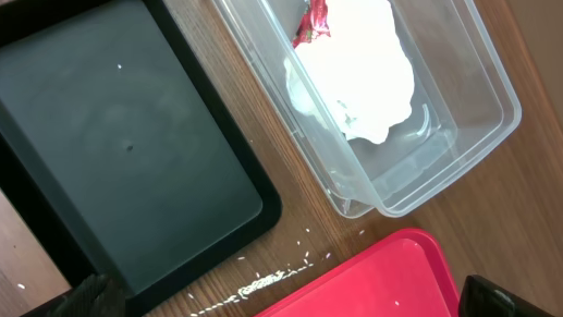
**Question:** what depth is the point at <288, 222> at
(Unit: mm) No need to be exact. Return JSON.
**Answer:** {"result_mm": 376}

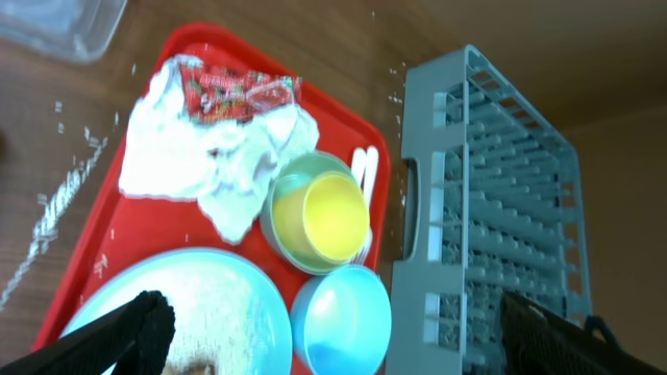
**Question:** what depth is the point at <19, 249> at
(Unit: mm) No need to be exact. Return JSON.
**Answer:** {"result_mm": 227}

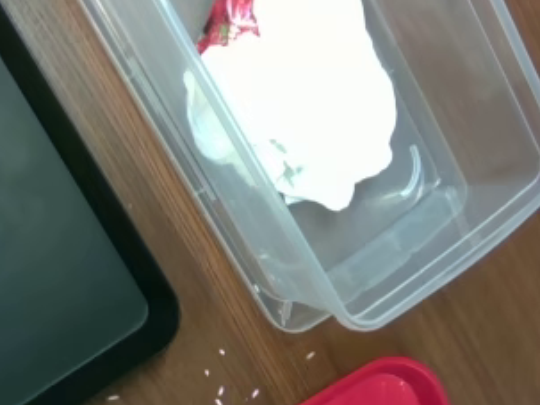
**Question:** what depth is the point at <321, 31> at
(Unit: mm) No need to be exact. Return JSON.
**Answer:** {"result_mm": 388}

